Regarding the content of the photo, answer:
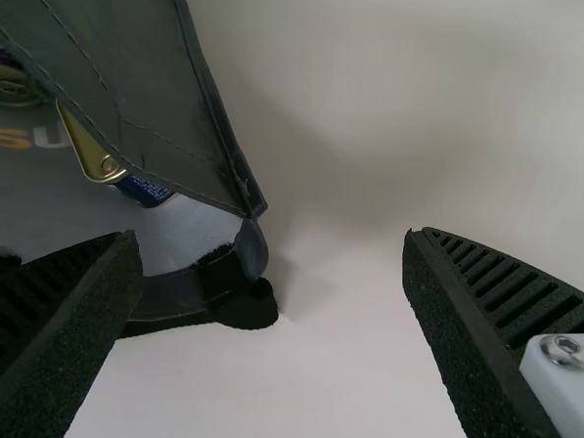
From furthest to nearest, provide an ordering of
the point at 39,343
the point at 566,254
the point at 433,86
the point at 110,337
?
1. the point at 433,86
2. the point at 566,254
3. the point at 110,337
4. the point at 39,343

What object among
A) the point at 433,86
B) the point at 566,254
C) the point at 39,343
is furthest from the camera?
the point at 433,86

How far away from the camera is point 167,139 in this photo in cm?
15.2

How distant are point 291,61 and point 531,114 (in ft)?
0.54

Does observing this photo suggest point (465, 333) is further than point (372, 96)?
No

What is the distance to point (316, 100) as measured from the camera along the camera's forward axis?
268 millimetres

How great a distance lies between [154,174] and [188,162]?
2.1 cm

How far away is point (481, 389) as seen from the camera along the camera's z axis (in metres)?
0.07

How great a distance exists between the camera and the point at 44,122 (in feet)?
1.05

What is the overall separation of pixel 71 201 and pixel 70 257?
222mm

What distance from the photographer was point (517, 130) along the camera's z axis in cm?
23.0

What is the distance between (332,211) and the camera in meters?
0.24

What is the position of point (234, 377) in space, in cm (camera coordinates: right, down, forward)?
(-3.4, 9.4, 22.8)

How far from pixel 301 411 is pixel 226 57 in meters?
0.25

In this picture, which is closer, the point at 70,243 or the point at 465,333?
the point at 465,333

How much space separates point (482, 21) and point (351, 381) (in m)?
0.25

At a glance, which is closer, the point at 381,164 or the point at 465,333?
the point at 465,333

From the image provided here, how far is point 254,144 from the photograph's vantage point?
0.27m

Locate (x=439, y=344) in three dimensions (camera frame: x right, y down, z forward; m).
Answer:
(0.034, 0.029, 0.089)

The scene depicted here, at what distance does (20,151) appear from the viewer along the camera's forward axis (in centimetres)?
31.3

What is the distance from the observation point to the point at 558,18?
24.3 cm

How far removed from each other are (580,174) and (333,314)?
0.16 m

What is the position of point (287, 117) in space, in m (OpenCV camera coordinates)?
(-0.003, -0.071, 0.270)
